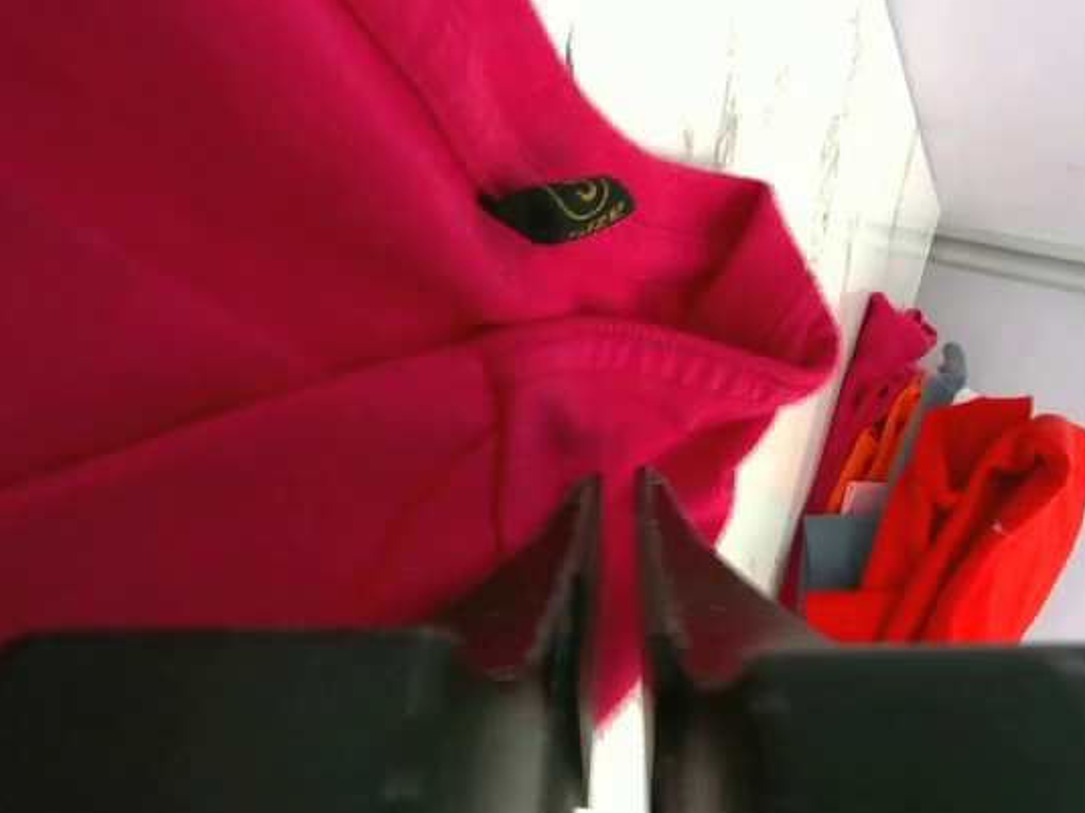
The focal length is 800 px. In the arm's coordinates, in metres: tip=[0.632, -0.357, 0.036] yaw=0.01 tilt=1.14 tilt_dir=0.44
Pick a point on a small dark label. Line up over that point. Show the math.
Small dark label: at (560, 211)
Where the gripper would land: (615, 491)
Offset right in the picture ≈ -0.018 m
Offset up in the picture ≈ 0.058 m
Picture right, in the arm's axes = (cos(yaw), sin(yaw)) = (cos(0.01), sin(0.01)) = (1.000, 0.010)
Picture up, in the arm's axes = (-sin(yaw), cos(yaw)) = (-0.010, 1.000)
Move = offset right × picture right + offset up × picture up = -0.018 × (1.000, 0.010) + 0.058 × (-0.010, 1.000) = (-0.019, 0.058) m
Target = tip + move = (0.632, -0.357) + (-0.019, 0.058) = (0.613, -0.299) m
Length of the move = √((-0.019)² + 0.058²) = 0.061 m
Lined up before moving (within 0.02 m)? 0.061 ≥ 0.02, so no
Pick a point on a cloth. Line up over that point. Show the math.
Cloth: at (280, 388)
Where the gripper would land: (615, 491)
Offset right in the picture ≈ -0.059 m
Offset up in the picture ≈ 0.048 m
Picture right, in the arm's axes = (cos(yaw), sin(yaw)) = (cos(0.01), sin(0.01)) = (1.000, 0.010)
Picture up, in the arm's axes = (-sin(yaw), cos(yaw)) = (-0.010, 1.000)
Move = offset right × picture right + offset up × picture up = -0.059 × (1.000, 0.010) + 0.048 × (-0.010, 1.000) = (-0.059, 0.047) m
Target = tip + move = (0.632, -0.357) + (-0.059, 0.047) = (0.573, -0.310) m
Length of the move = √((-0.059)² + 0.047²) = 0.075 m
Lined up before moving (within 0.02 m)? 0.075 ≥ 0.02, so no
